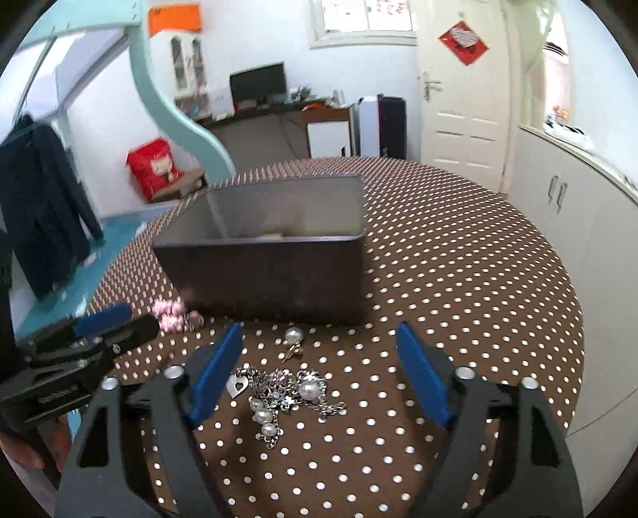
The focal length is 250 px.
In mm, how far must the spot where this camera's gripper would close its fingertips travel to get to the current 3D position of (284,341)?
35

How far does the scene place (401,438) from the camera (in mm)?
97

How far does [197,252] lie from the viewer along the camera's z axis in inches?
5.37

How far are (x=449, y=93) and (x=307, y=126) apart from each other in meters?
1.213

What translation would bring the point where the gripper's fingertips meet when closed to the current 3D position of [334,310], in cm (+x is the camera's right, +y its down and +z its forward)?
(0.9, -0.4, 2.5)

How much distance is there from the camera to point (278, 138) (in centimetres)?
209.0

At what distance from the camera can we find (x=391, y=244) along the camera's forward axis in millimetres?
226

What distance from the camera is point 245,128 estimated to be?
206.2 cm

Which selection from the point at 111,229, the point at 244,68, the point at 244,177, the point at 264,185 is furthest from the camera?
the point at 244,68

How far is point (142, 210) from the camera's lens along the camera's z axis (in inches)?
38.51

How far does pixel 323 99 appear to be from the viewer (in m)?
1.381

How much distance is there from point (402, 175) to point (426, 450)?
0.361 m

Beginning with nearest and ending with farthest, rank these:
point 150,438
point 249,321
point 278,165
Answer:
point 150,438 < point 249,321 < point 278,165

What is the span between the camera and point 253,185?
204 mm

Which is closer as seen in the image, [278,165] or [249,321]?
[249,321]

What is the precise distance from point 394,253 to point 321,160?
31.8 cm

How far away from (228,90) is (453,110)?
197.2 centimetres

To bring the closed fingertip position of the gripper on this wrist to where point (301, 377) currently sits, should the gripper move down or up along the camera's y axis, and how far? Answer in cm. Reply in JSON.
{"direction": "down", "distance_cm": 3.2}

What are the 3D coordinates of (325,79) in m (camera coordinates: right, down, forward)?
(0.054, -1.492, 1.645)

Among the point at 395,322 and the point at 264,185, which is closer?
the point at 395,322

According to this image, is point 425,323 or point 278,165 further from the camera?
point 278,165

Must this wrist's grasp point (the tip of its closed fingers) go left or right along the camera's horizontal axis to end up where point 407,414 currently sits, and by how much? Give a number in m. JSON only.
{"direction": "right", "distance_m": 0.046}

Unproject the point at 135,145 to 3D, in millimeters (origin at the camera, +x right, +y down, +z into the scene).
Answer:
(-1399, -872, 1338)

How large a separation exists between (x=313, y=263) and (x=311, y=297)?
0.087 feet

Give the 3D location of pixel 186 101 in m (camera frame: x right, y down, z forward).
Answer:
(-1.143, -1.358, 1.562)

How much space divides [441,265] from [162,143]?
6.964 feet

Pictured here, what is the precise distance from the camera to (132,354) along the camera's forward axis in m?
0.148
